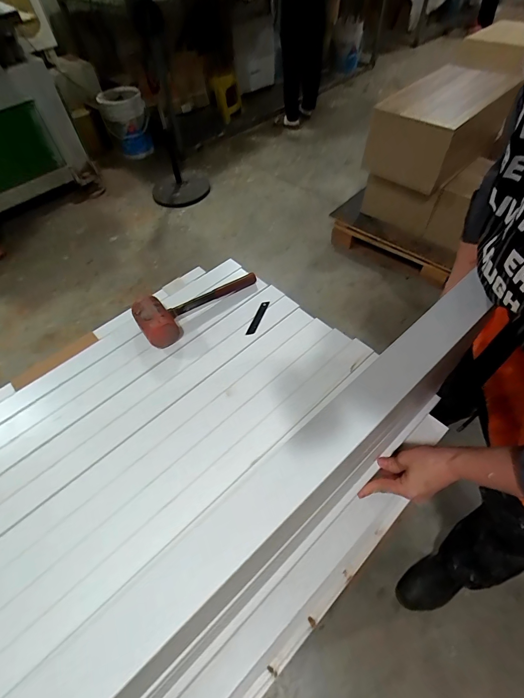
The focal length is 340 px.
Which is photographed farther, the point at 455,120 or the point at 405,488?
the point at 455,120

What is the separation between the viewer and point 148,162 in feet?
7.981

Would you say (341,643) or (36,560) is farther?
(341,643)

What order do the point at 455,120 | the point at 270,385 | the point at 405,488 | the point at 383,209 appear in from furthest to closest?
the point at 383,209
the point at 455,120
the point at 270,385
the point at 405,488

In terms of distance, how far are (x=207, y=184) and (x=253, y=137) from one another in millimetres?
620

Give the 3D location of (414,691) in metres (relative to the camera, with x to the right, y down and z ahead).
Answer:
(0.366, 0.821, 0.811)

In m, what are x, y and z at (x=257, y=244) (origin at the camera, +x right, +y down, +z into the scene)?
(-0.023, -0.565, 1.824)

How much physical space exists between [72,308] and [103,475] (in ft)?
4.922

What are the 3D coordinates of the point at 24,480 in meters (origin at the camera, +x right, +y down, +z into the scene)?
(-0.390, 0.216, 0.554)

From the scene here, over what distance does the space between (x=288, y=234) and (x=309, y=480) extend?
68.56 inches

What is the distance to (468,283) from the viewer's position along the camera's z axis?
0.371 metres

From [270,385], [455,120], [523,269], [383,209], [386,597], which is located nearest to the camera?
[523,269]

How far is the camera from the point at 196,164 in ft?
7.819

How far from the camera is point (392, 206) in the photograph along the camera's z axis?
61.72 inches

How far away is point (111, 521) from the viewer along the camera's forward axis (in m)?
0.515

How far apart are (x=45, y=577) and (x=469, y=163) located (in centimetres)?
188.2

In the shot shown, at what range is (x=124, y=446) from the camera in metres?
0.578

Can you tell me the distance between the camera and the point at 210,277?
81.7 centimetres

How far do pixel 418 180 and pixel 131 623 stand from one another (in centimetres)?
177.9

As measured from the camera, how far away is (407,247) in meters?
1.488

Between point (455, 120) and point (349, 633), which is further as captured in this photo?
point (455, 120)

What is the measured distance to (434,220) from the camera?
4.627ft

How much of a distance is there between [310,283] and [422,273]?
511 mm
